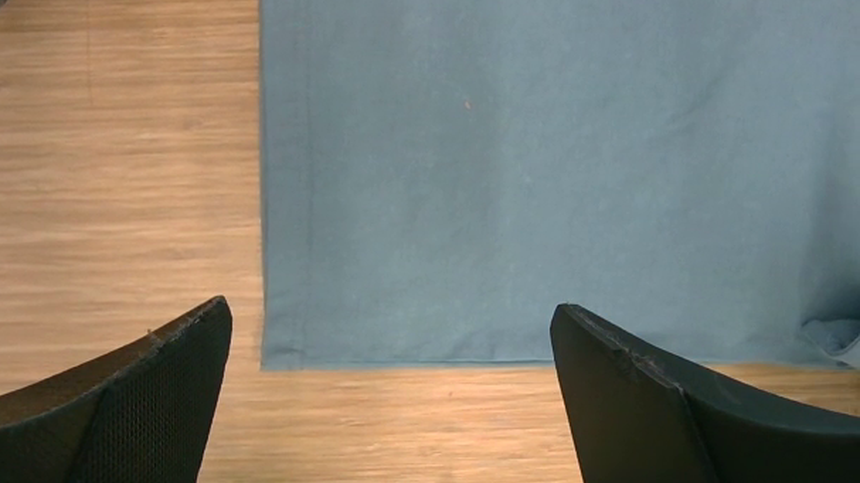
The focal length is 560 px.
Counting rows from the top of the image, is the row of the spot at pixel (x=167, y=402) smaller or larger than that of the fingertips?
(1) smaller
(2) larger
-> (2) larger
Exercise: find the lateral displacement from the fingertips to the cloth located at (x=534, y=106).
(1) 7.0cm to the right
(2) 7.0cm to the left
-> (1) 7.0cm to the right
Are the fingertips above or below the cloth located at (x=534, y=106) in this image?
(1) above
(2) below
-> (2) below
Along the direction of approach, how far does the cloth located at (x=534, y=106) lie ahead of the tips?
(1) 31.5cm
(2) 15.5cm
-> (2) 15.5cm
